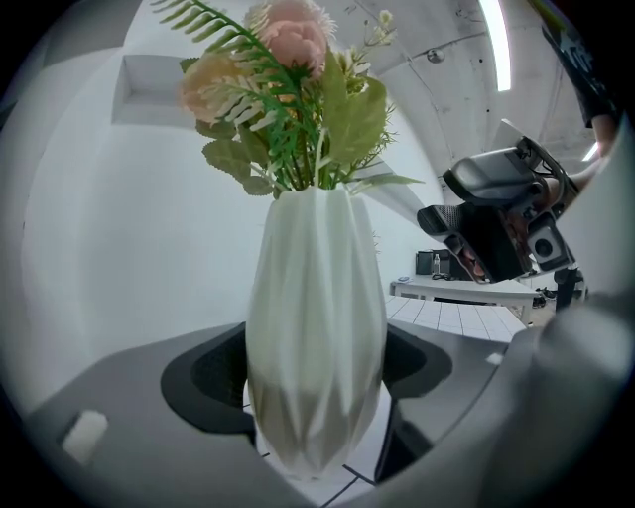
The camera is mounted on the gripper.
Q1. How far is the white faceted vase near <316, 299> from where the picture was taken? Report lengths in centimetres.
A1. 6.9 cm, roughly.

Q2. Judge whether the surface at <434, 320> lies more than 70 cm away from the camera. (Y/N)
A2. N

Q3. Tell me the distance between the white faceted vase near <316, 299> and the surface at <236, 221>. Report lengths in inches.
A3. Somewhere around 17.0 in.

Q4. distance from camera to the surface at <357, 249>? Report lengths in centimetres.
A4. Depth: 7.9 cm.

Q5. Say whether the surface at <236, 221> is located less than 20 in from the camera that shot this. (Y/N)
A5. Y

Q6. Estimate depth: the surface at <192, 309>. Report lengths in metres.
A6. 0.329 m from the camera.

